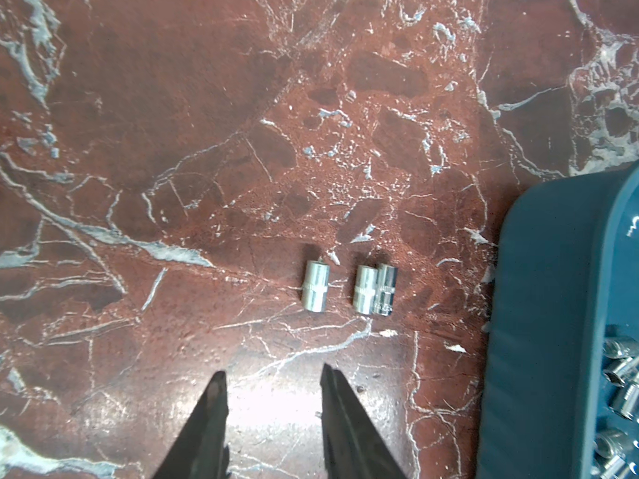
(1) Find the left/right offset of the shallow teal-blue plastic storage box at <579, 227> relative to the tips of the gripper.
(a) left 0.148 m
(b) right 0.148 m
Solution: b
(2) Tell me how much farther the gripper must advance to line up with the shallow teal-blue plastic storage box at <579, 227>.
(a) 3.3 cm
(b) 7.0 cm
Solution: b
